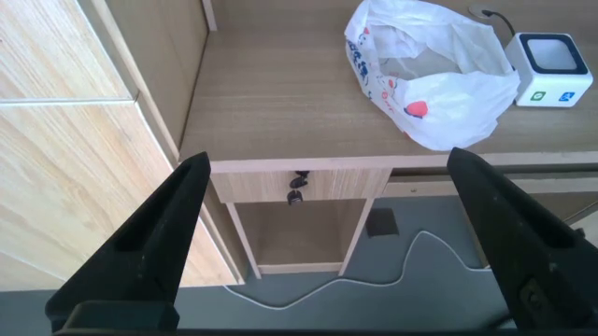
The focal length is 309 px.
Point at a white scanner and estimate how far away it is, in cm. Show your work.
Position in the image: (553, 64)
Opposite edges: (549, 34), (549, 106)
Size in the image = 106 - 34 = 72 px
Physical size ≈ 12.2 cm
Depth = focal length * physical size / size in the image = 309 * 12.2 / 72 = 52.4 cm
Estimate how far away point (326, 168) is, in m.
0.450
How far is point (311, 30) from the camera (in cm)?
62.0
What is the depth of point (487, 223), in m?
0.104
